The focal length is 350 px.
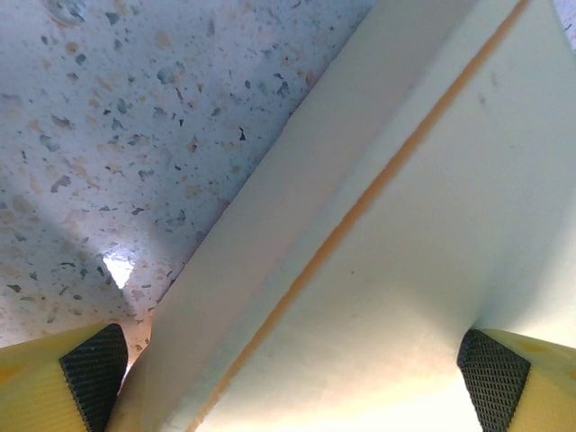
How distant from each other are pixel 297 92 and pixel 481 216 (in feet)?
0.170

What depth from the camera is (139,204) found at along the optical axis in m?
0.086

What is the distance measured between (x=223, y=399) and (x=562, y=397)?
0.060 metres

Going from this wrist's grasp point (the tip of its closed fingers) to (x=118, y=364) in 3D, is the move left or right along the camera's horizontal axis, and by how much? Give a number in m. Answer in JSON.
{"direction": "left", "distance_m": 0.045}

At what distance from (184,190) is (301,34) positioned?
0.155 ft

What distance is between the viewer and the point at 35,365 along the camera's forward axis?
6.6cm

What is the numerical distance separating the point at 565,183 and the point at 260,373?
3.03 inches

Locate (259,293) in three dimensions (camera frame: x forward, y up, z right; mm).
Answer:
(61, -14, -5)

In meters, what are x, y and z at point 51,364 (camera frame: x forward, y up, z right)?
(0.067, -0.029, -0.046)

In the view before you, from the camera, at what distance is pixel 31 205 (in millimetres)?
78

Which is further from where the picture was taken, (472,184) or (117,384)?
(117,384)

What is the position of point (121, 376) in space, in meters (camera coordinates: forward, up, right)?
(0.091, -0.042, -0.044)

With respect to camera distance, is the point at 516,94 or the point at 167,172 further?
the point at 167,172

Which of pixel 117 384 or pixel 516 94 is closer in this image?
pixel 516 94

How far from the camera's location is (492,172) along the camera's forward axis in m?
0.068

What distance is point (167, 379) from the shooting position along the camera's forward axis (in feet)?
0.230

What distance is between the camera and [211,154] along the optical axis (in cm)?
8.8

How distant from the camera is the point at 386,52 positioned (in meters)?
0.066

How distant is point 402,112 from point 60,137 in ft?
0.229

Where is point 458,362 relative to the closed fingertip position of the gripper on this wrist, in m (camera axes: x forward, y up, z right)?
(0.001, -0.006, 0.045)

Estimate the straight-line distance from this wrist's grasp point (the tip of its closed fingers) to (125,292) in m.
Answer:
0.047

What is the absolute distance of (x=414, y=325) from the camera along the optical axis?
77mm

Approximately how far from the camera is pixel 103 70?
0.238 ft

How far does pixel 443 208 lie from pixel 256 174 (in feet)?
0.148
